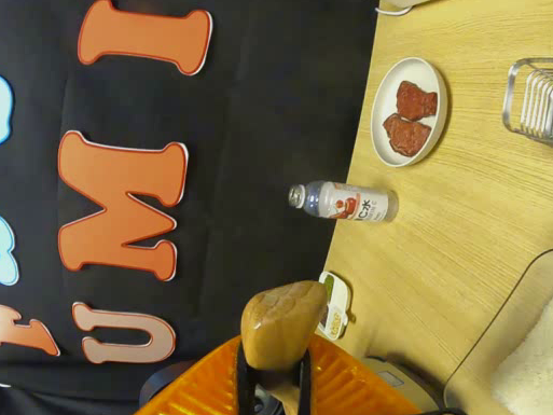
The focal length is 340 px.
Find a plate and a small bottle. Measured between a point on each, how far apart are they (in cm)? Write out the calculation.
Plate: pixel (412, 70), depth ≈ 54.7 cm
Small bottle: pixel (331, 199), depth ≈ 55.7 cm
Gap in the image plane ≈ 30.3 cm
Depth gap = 55.7 - 54.7 = 1.0 cm
Total distance = √(gap in the image plane² + depth gap²) = √(30.3² + 1.0²) = 30.3 cm
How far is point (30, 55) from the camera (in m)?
0.597
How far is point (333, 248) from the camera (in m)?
0.868
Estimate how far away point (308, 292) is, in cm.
11.7
